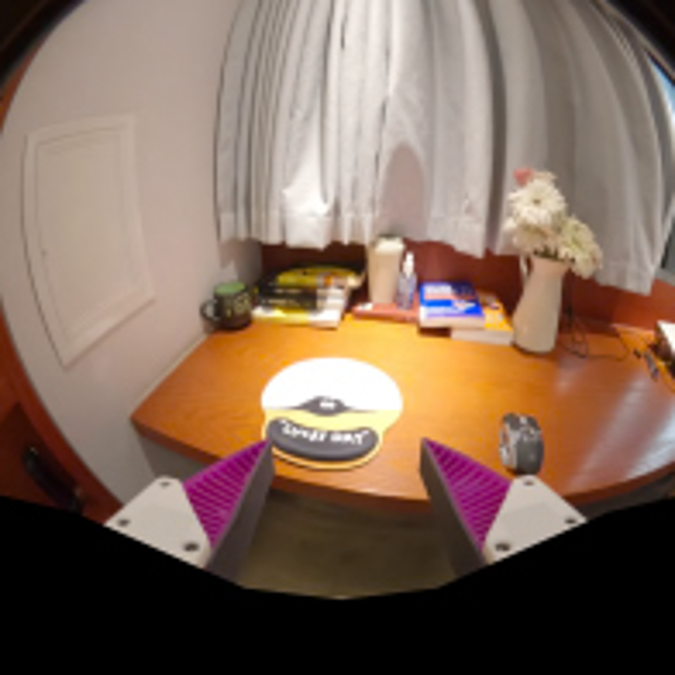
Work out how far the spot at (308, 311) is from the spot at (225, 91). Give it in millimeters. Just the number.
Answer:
595
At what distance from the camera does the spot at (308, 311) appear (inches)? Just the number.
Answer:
28.2
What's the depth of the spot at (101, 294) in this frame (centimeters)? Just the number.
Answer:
36.7
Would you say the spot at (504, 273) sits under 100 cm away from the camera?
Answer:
yes
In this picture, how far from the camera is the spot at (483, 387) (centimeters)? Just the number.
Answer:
50.2
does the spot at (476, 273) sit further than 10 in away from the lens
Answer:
yes
